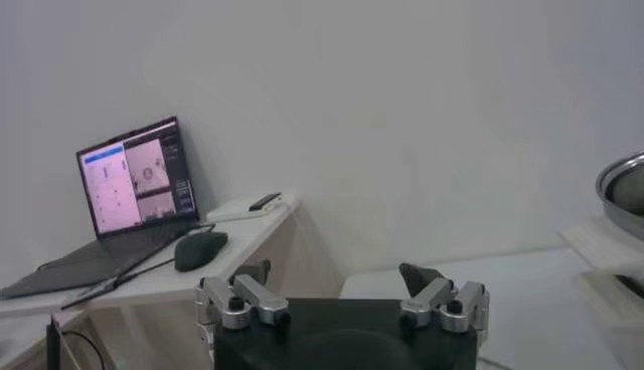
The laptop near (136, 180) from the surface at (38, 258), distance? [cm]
57.7 centimetres.
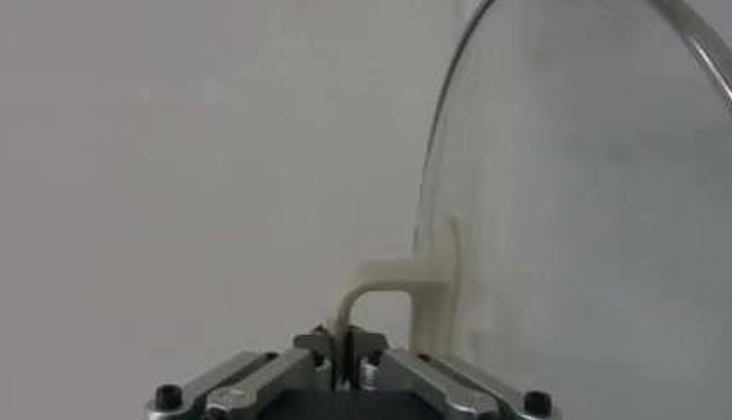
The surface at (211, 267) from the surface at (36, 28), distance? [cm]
30.6 centimetres.
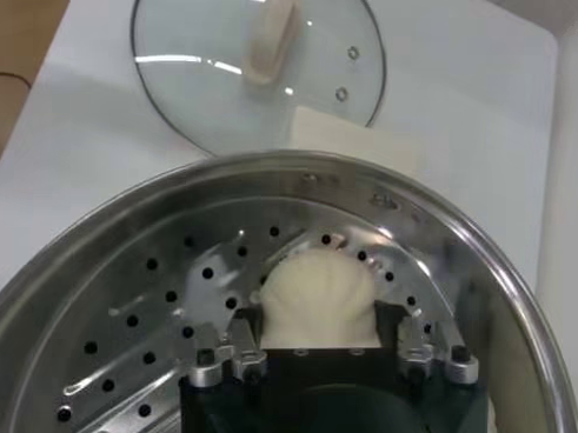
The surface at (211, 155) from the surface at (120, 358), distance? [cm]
23.8 centimetres.
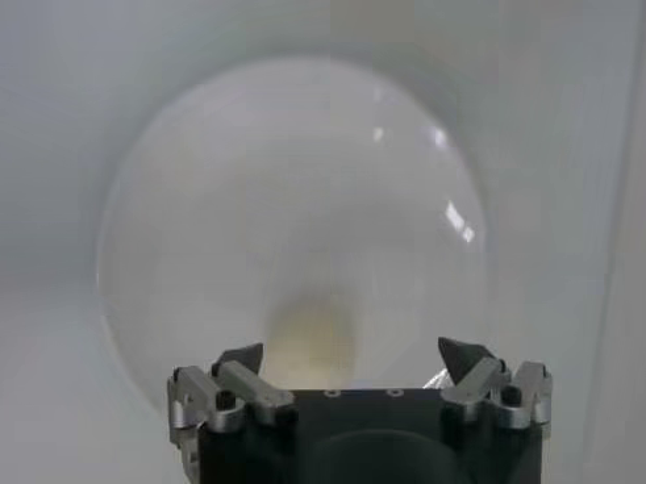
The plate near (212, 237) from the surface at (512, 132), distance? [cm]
30.0 centimetres.
